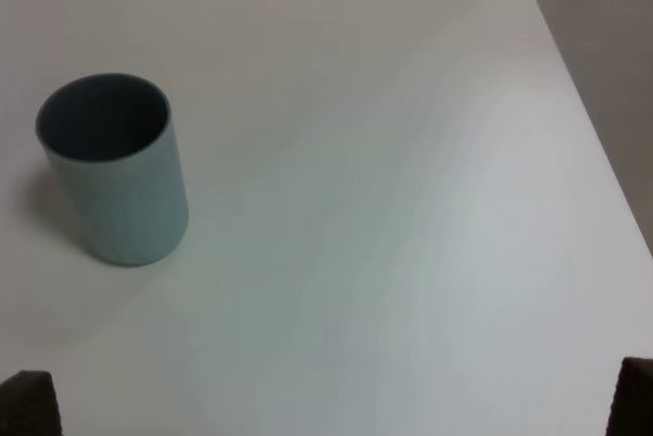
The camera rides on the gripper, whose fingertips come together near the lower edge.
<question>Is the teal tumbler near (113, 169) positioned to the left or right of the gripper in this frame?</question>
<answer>left</answer>
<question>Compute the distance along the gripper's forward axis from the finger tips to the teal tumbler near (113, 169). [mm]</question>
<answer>206</answer>
